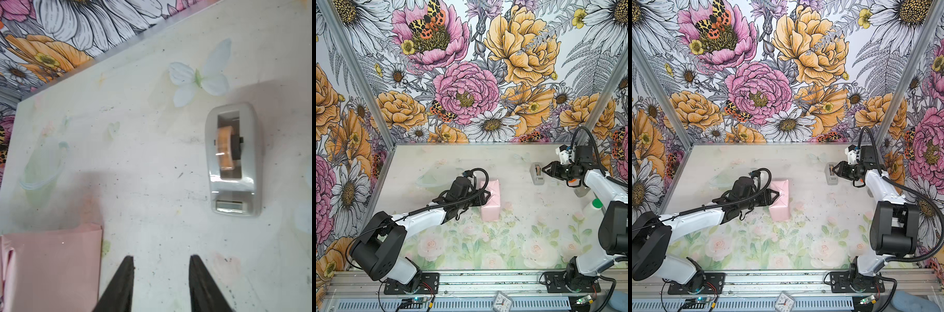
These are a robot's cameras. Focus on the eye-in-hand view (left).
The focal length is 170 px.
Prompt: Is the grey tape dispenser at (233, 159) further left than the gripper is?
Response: Nope.

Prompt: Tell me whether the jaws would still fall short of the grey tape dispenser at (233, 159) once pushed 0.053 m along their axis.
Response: Yep.

